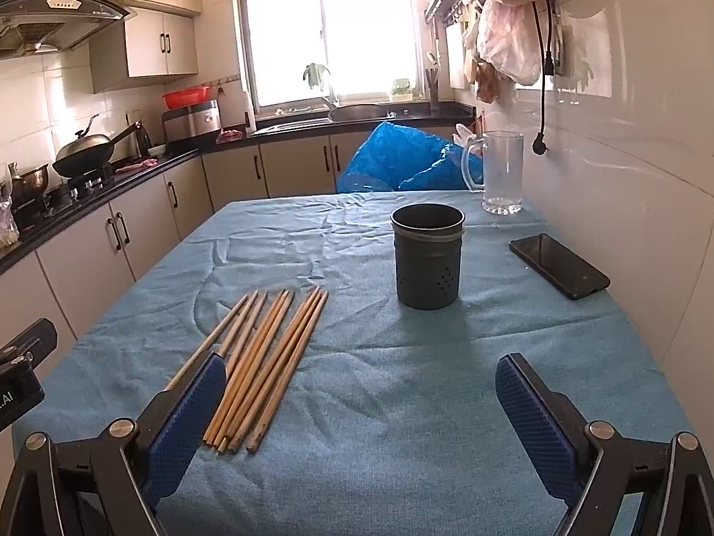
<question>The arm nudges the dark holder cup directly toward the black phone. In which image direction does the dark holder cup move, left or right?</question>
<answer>right</answer>
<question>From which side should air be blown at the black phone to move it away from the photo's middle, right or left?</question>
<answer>left</answer>
